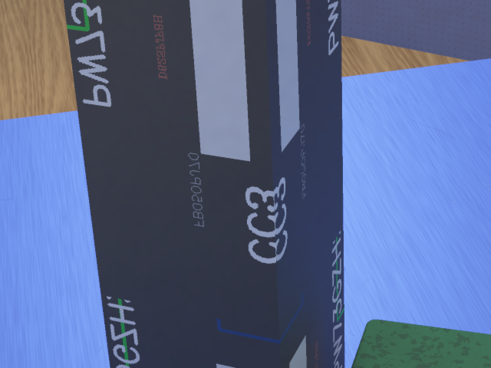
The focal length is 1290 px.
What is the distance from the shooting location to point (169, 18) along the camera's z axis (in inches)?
15.36

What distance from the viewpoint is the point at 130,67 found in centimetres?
40.5

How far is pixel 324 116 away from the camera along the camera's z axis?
446mm

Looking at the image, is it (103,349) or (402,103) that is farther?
(402,103)

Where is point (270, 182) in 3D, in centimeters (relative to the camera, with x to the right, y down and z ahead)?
(0.8, -0.1, 40.6)

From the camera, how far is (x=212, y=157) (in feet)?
1.34

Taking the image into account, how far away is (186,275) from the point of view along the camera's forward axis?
0.44 meters

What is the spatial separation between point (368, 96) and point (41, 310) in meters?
0.26

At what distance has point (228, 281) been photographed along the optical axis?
433 millimetres

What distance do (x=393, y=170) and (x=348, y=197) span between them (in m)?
0.04

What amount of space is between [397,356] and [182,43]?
0.503ft

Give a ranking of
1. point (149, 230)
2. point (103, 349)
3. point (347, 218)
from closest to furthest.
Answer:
1. point (149, 230)
2. point (103, 349)
3. point (347, 218)

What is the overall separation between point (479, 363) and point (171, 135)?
0.481ft

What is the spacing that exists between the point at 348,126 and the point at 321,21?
11.46 inches

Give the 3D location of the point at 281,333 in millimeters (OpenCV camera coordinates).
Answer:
(12, 51, 438)

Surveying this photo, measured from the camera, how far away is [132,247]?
0.44 m

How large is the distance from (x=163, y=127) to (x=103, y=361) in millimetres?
166

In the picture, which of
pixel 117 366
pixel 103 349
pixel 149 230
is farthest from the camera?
pixel 103 349

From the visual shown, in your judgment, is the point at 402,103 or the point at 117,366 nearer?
the point at 117,366

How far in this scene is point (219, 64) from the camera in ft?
1.28

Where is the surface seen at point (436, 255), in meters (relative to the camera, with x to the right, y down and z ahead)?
(0.089, 0.033, 0.602)

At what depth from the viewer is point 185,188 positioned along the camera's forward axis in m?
0.42
